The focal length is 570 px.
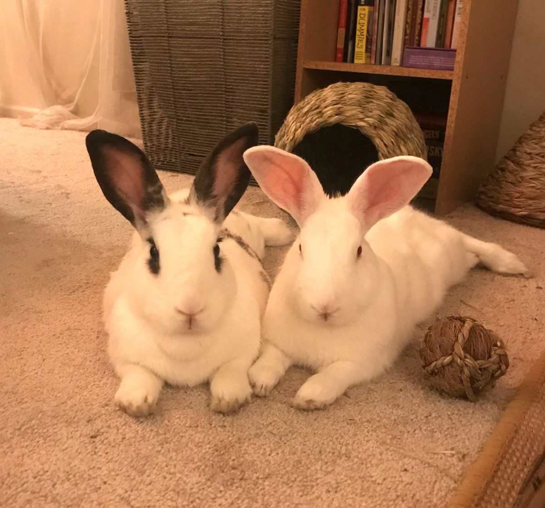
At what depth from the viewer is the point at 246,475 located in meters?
0.93

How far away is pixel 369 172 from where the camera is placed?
107 cm

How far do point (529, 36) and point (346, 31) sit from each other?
79cm

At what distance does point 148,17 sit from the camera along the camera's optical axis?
8.07 ft

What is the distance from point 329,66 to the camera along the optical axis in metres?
2.29

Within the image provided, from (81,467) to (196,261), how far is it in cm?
39

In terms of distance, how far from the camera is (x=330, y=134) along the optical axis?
2377 millimetres

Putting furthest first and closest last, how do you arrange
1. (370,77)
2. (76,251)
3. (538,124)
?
1. (370,77)
2. (538,124)
3. (76,251)

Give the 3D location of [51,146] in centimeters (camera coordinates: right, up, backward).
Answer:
(-124, 61, -317)

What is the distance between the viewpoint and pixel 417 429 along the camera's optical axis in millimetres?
1046

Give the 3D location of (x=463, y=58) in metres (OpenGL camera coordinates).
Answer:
(0.67, 0.68, -1.98)

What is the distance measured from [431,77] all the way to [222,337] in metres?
1.46

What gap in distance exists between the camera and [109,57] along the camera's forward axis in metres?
3.24

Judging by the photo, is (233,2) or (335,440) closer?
(335,440)

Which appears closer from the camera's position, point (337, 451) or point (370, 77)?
point (337, 451)

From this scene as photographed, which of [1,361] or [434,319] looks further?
[434,319]

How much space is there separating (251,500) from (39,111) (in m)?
3.72

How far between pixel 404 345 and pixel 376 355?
0.16 m

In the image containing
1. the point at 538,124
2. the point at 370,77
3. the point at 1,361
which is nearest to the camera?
the point at 1,361

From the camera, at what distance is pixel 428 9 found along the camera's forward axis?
228cm

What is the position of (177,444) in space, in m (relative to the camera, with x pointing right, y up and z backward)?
(-0.17, -0.34, -1.00)

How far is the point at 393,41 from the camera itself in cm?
236

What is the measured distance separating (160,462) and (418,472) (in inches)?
17.0
